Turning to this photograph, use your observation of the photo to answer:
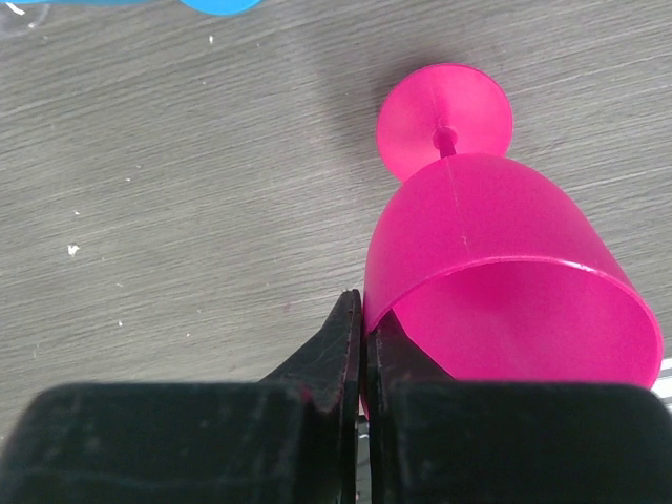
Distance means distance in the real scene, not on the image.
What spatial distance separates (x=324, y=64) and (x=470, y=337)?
18.4 centimetres

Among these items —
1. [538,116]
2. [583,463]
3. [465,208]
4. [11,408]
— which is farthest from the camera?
[11,408]

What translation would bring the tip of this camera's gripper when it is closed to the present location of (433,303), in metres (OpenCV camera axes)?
(0.025, 0.001, 0.010)

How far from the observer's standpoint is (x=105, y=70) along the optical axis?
0.273m

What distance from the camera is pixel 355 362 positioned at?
91mm

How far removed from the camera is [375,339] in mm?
101

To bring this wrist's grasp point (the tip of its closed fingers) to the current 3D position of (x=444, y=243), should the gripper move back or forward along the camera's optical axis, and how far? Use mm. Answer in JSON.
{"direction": "back", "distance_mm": 44}

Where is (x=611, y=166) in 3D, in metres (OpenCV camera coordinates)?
(0.175, -0.054, 0.273)

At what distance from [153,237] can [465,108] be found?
0.714 feet

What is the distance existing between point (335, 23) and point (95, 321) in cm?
26.8

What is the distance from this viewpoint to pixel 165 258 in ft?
1.055

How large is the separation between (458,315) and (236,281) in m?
0.202

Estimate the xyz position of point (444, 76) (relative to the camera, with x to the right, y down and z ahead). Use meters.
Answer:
(0.054, -0.088, 0.222)

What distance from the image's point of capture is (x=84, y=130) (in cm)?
28.9

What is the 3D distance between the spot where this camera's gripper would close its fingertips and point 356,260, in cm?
16.3

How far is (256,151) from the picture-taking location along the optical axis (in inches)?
11.27

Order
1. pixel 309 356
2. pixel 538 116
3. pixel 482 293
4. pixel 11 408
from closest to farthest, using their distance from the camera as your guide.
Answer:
pixel 309 356 < pixel 482 293 < pixel 538 116 < pixel 11 408

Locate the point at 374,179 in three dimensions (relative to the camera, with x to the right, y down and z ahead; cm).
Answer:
(2.5, -4.6, 28.8)

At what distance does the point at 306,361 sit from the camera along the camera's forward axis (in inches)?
3.49

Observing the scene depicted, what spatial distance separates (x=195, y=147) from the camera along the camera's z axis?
288mm

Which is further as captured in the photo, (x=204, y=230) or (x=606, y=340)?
(x=204, y=230)

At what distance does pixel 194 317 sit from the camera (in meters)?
0.340

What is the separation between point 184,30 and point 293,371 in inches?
9.51

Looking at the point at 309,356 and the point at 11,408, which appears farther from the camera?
the point at 11,408

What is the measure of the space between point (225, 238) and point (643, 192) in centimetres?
27.7

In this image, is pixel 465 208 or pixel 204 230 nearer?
pixel 465 208

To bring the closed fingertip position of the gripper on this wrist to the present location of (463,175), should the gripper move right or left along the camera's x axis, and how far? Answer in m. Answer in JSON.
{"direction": "right", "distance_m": 0.027}
